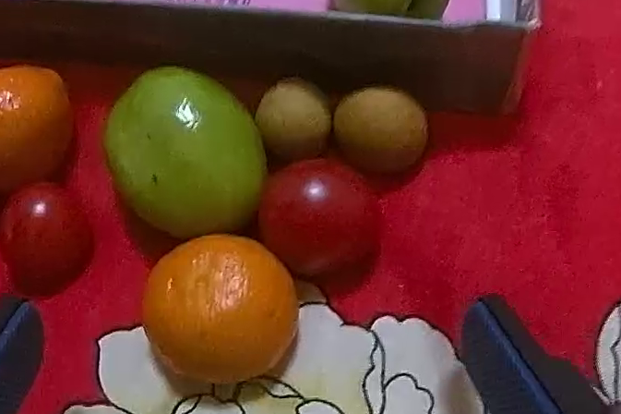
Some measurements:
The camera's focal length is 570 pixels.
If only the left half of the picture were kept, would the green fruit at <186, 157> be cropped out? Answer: No
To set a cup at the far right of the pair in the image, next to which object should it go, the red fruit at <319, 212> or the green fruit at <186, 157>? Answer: The red fruit
